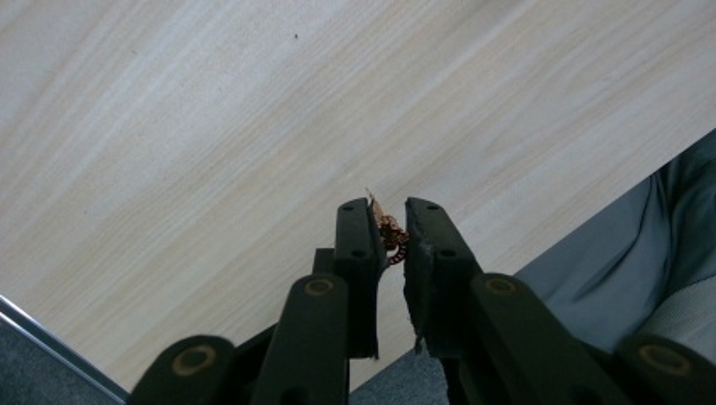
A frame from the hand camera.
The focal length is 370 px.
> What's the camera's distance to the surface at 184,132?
Roughly 172 mm
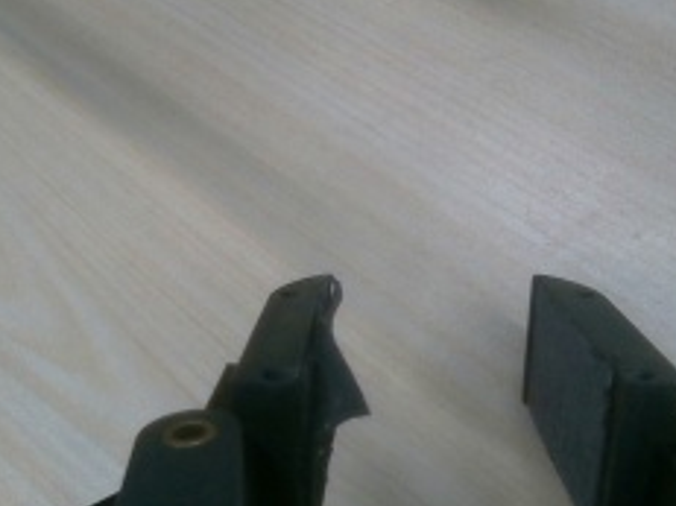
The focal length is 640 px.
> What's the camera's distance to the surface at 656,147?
Roughly 124 mm
